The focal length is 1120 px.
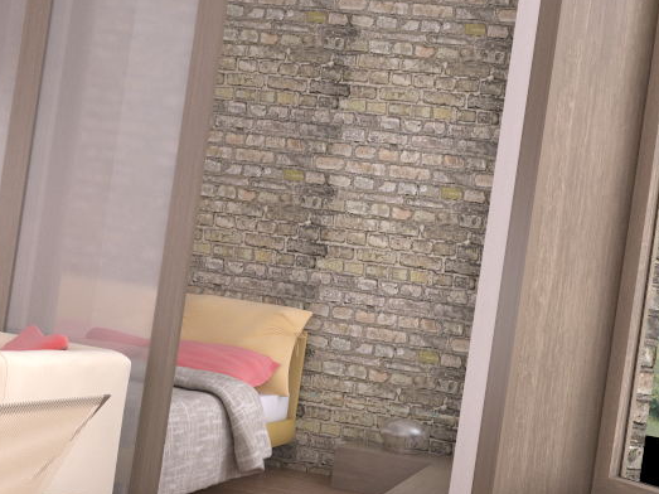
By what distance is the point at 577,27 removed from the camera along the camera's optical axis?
3629 mm

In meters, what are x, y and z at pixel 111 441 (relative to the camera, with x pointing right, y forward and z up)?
(-0.75, 3.85, -0.67)

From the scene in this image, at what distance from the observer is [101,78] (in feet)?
14.0

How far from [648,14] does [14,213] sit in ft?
7.92

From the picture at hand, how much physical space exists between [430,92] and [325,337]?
1.62 m

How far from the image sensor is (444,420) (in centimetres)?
665

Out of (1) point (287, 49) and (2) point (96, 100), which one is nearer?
(2) point (96, 100)

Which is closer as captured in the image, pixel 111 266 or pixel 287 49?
pixel 111 266

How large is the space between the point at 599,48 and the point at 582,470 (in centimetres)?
139

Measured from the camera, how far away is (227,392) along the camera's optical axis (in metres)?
5.47

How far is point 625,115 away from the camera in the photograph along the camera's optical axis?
3.72m

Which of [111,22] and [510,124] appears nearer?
[510,124]

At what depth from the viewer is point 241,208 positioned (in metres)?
7.08

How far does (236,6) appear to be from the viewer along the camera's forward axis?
23.7 ft

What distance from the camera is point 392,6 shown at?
6.96 m

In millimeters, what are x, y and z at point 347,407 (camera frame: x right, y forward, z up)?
(108, 6799, -984)

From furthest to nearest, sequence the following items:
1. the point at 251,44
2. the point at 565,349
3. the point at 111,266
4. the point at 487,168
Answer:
the point at 251,44, the point at 487,168, the point at 111,266, the point at 565,349

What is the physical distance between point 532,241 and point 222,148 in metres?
3.87

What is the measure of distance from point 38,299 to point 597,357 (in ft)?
6.82

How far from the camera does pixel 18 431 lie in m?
2.04

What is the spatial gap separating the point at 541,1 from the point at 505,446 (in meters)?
1.46

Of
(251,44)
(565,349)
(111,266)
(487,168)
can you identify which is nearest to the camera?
(565,349)

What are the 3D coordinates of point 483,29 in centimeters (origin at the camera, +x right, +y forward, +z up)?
(93, 681, 131)
